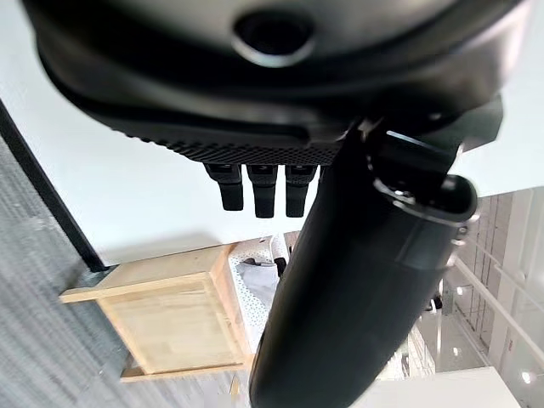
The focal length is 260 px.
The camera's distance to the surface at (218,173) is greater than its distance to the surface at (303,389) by 60 millimetres.
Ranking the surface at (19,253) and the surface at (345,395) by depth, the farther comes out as the surface at (19,253).
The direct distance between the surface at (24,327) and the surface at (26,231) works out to 231 millimetres.
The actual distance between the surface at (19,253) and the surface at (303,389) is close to 848 millimetres.
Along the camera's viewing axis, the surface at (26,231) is 645 millimetres out.
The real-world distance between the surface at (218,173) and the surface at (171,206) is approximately 667 millimetres.
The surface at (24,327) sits 596 millimetres from the camera.
